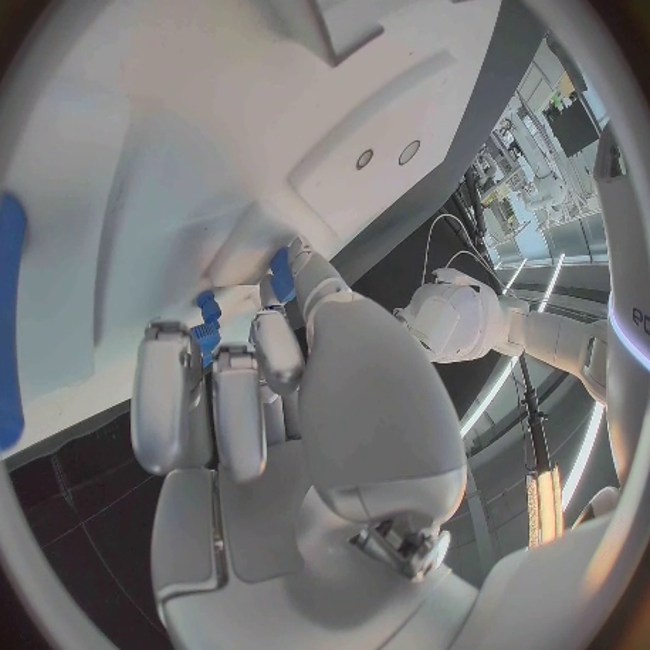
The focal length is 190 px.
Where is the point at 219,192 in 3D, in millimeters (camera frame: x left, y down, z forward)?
(44, -45, 65)

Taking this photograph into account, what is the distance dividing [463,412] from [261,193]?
58.14 inches

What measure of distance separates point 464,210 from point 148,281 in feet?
2.78

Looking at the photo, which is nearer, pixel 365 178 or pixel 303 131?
pixel 303 131

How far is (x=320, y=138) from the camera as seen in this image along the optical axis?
0.248 ft

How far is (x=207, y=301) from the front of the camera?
4.61 inches

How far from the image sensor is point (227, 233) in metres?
0.09

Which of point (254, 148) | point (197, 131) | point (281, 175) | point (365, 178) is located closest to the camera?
point (197, 131)

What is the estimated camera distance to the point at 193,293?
10.6 centimetres

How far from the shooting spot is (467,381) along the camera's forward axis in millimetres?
1049

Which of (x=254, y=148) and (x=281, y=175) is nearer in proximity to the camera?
(x=254, y=148)

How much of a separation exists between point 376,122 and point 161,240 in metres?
0.11

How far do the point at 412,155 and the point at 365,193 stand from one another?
0.158ft

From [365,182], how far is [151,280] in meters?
0.14

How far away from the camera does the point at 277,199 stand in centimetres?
9.4

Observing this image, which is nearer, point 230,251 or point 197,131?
point 197,131

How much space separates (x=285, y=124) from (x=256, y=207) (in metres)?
0.04

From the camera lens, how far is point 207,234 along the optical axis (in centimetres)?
7.9

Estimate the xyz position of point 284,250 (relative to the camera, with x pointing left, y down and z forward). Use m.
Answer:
(0.028, -0.042, 0.127)

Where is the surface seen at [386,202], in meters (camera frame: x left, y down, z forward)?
(-0.069, -0.109, 0.190)

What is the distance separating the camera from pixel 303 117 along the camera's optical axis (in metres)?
0.06

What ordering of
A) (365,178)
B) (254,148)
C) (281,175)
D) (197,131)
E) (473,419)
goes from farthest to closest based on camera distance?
(473,419), (365,178), (281,175), (254,148), (197,131)

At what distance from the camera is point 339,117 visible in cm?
7.0
